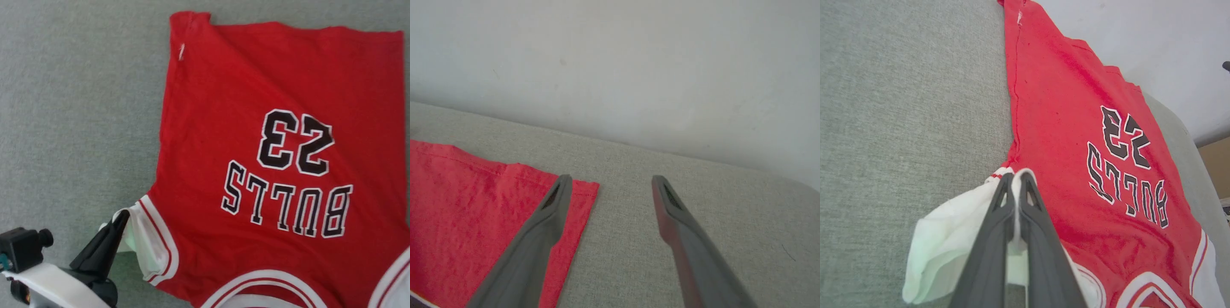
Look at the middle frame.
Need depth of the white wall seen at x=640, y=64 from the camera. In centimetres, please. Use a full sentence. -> The camera's distance to the white wall seen at x=640, y=64 comes out to 28.4 cm.
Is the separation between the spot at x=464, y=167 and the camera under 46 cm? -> Yes
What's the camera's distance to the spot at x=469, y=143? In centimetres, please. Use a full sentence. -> By my estimate, the spot at x=469, y=143 is 27.8 cm from the camera.
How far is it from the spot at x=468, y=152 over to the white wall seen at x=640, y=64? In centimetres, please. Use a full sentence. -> distance from the spot at x=468, y=152 to the white wall seen at x=640, y=64 is roughly 24.9 cm
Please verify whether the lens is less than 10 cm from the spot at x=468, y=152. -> No
